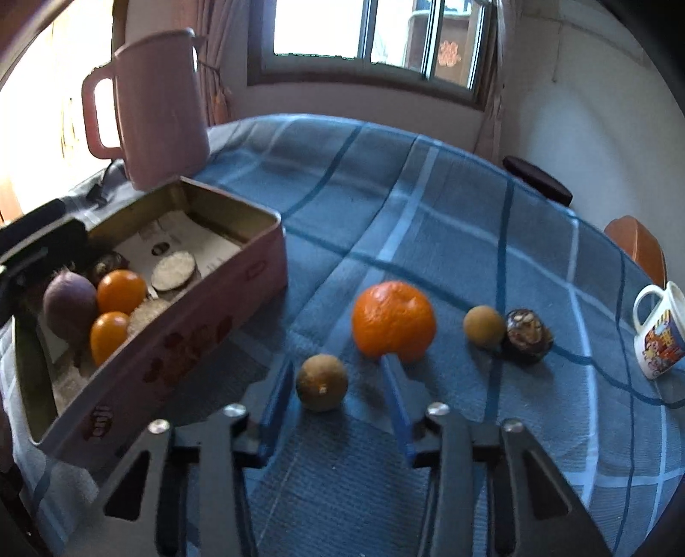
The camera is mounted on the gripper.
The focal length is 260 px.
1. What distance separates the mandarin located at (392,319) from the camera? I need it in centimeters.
12.7 cm
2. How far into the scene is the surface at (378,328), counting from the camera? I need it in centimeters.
12.7 cm
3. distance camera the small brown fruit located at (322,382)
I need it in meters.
0.112 m
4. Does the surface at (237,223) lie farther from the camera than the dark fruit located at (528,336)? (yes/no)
yes
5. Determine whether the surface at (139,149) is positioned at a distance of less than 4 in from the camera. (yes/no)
no
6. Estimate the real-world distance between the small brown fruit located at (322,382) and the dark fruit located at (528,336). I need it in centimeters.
13.4 cm
